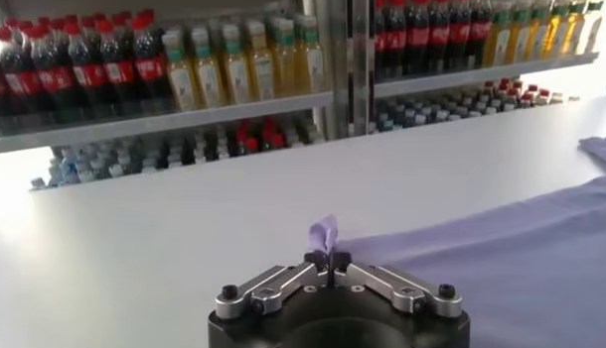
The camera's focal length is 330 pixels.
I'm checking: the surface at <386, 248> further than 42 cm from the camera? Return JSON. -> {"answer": false}
